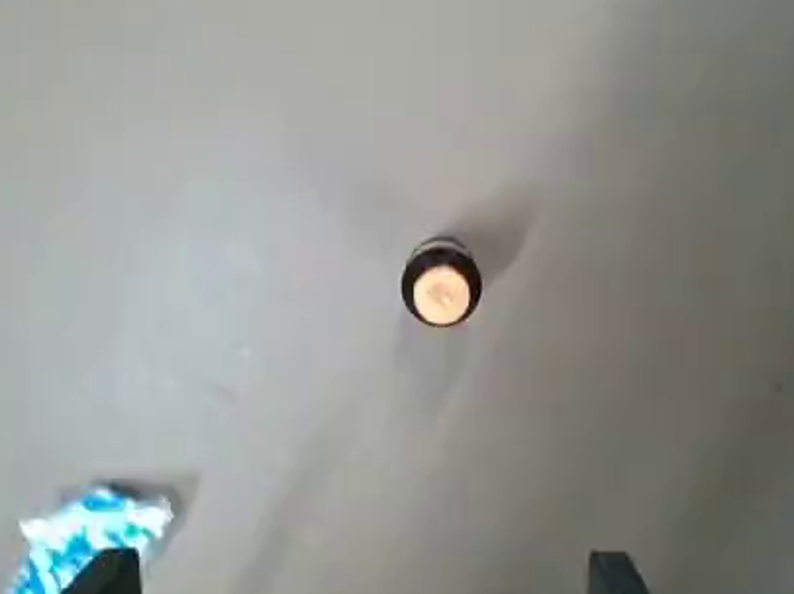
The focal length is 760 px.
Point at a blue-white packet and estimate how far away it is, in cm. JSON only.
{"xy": [106, 516], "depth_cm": 51.4}
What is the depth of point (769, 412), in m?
0.501
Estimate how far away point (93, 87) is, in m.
0.477
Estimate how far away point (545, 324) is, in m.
0.495
